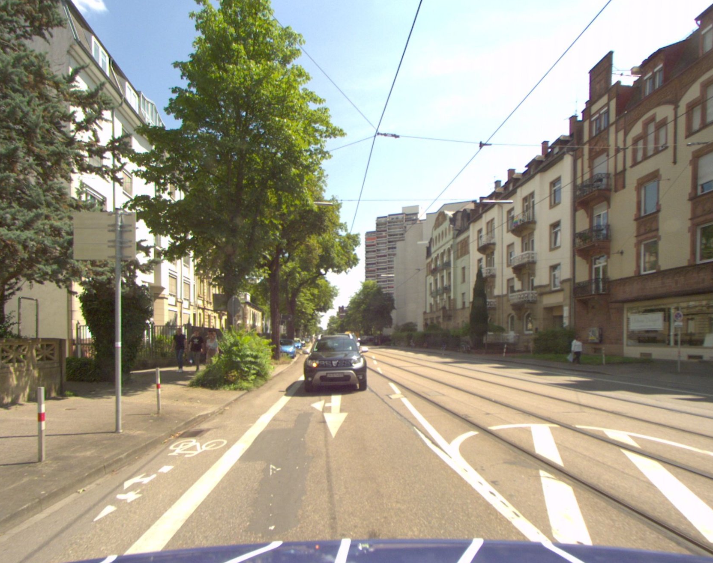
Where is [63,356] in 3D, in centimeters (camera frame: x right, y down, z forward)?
(-731, 188, 936)

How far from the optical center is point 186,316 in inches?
1457

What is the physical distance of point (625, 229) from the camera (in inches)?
1024

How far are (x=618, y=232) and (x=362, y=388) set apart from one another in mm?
23486

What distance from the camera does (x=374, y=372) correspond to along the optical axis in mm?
16859

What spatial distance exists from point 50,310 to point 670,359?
33486mm

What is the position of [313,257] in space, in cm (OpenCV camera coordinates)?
(-304, -151, 2773)

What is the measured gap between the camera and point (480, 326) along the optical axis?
34.5 meters

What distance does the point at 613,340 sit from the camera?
26.0 meters

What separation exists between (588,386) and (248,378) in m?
11.1

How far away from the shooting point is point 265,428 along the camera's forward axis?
700 centimetres

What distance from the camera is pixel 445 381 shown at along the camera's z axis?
1332cm

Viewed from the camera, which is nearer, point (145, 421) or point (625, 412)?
point (145, 421)

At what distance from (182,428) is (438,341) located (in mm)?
44152

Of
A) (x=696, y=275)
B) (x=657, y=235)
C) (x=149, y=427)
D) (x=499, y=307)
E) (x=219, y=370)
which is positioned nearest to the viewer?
(x=149, y=427)

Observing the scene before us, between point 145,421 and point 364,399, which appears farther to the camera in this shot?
point 364,399

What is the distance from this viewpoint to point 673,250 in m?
22.4

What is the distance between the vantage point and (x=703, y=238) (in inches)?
842

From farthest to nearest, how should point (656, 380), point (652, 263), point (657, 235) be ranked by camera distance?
point (652, 263)
point (657, 235)
point (656, 380)

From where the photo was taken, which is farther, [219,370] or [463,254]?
[463,254]

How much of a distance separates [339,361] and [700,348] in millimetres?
20347

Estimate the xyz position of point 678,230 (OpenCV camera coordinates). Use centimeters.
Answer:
(1741, -258, 2236)

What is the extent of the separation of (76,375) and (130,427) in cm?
722
